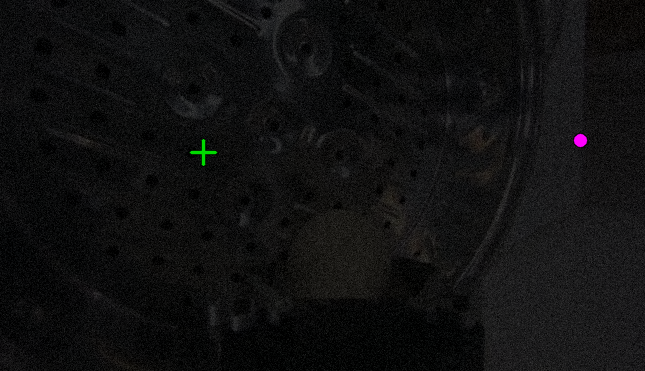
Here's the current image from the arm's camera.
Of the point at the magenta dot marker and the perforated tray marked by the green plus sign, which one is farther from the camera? The point at the magenta dot marker.
